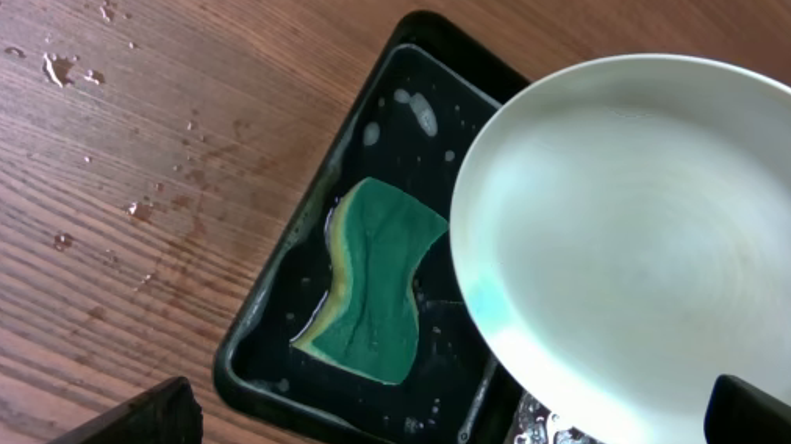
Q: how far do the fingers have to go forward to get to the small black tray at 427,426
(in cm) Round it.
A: approximately 18cm
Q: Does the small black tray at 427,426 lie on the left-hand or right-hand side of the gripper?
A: left
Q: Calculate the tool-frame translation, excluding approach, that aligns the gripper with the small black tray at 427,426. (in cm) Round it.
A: left by 2cm, then down by 20cm
